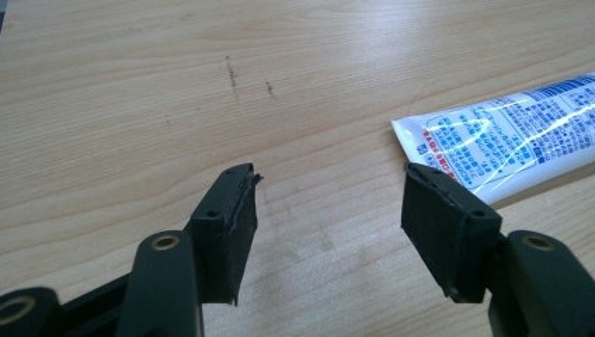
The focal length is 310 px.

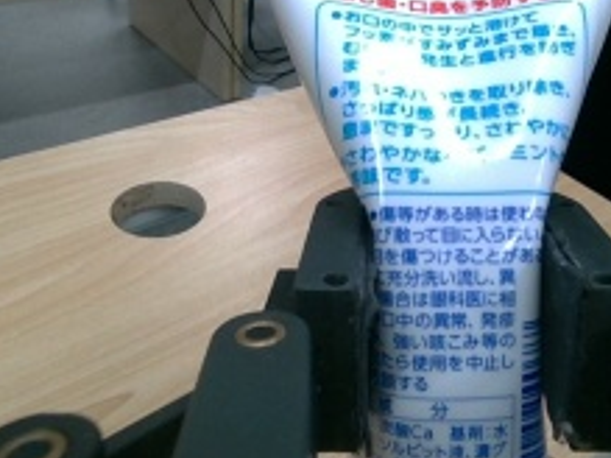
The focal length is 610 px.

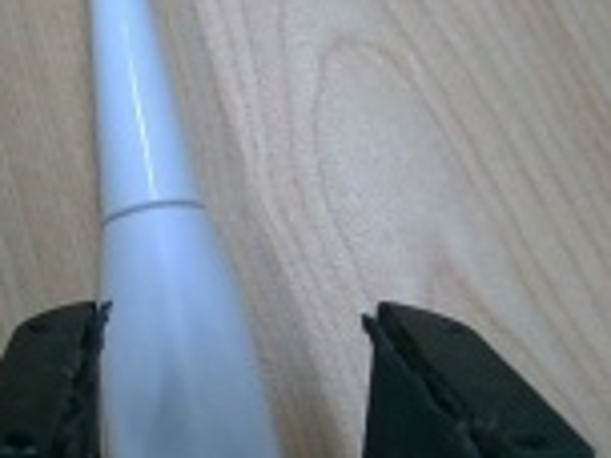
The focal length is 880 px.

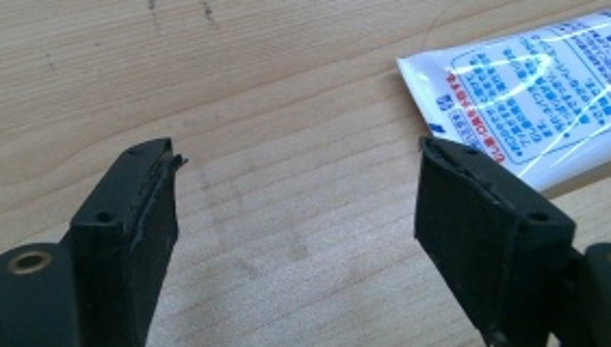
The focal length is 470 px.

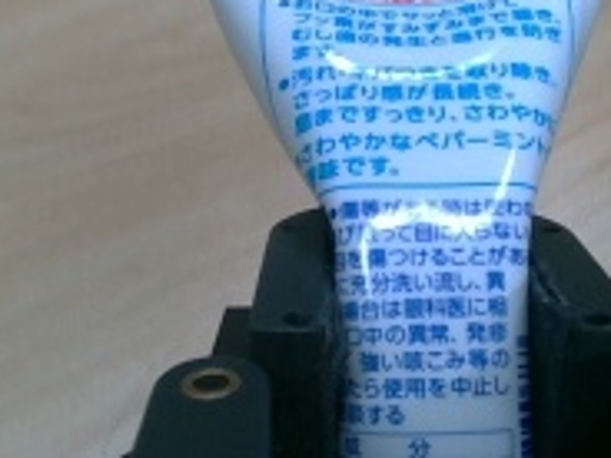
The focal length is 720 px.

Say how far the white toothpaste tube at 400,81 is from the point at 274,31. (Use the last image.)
18 millimeters
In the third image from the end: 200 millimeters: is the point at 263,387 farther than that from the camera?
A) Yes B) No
B
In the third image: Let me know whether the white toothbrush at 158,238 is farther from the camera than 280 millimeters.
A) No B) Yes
A
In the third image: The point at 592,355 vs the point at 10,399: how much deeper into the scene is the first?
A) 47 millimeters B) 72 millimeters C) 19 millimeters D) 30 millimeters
B
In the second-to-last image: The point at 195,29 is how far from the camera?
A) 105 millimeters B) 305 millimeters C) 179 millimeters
C
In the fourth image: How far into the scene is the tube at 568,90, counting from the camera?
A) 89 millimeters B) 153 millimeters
B
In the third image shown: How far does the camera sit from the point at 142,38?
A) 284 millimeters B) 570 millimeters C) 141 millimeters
C
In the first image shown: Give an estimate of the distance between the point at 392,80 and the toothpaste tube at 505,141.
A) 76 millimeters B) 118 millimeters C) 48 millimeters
A
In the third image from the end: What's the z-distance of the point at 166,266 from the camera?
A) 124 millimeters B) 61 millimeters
A
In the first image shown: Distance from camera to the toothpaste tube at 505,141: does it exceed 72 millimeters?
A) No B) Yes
B
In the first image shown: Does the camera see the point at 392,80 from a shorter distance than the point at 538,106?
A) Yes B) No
B
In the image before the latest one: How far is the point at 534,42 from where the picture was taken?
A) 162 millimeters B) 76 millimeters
A
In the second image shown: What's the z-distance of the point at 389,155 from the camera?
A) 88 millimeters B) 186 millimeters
A
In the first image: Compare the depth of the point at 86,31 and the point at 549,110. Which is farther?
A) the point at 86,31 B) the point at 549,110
A
